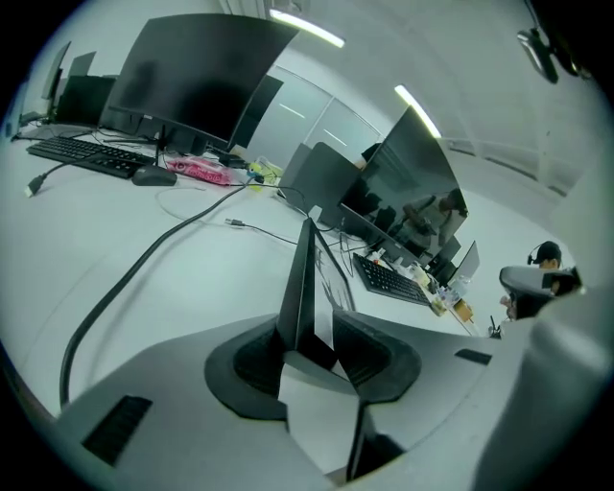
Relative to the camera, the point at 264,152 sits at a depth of 91.0 in.
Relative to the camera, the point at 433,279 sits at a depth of 32.5 in.
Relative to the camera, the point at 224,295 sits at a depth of 5.3 in.
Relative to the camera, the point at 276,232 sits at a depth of 12.1 in.
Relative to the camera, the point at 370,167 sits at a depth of 13.1 in.
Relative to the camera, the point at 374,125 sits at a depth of 86.8 in.
